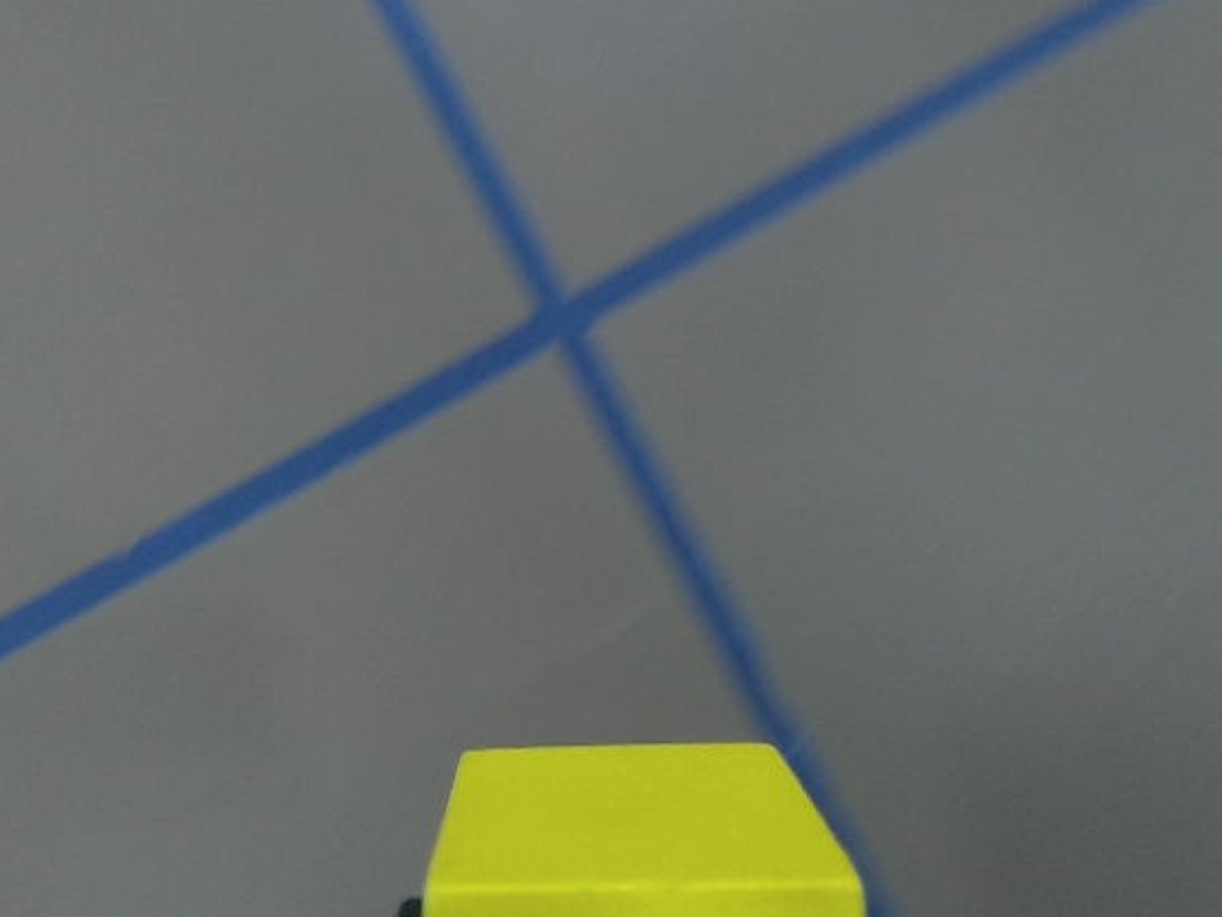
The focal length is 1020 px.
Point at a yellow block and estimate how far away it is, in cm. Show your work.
Pixel: (623, 830)
Edges: (442, 830), (827, 830)
Apparent span = 827 − 442 = 385 px
True span ≈ 4.8 cm
Depth = focal length × true span / apparent span = 1020 × 4.8 / 385 = 12.7 cm
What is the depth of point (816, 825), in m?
0.127
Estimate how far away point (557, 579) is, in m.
0.295
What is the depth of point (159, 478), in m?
0.288
